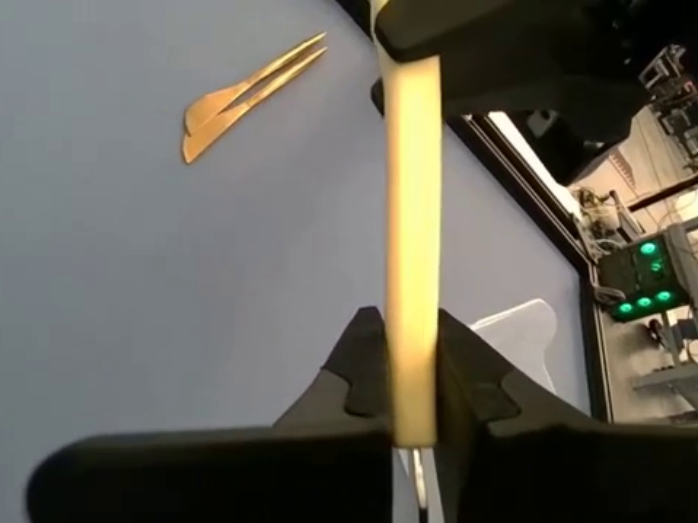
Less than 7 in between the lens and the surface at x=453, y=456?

Yes

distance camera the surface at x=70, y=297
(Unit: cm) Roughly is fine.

22 cm

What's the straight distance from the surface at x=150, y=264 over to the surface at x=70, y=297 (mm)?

43 mm

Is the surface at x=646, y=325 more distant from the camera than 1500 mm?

Yes

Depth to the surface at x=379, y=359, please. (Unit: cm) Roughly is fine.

8 cm

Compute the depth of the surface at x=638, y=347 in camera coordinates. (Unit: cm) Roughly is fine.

338 cm

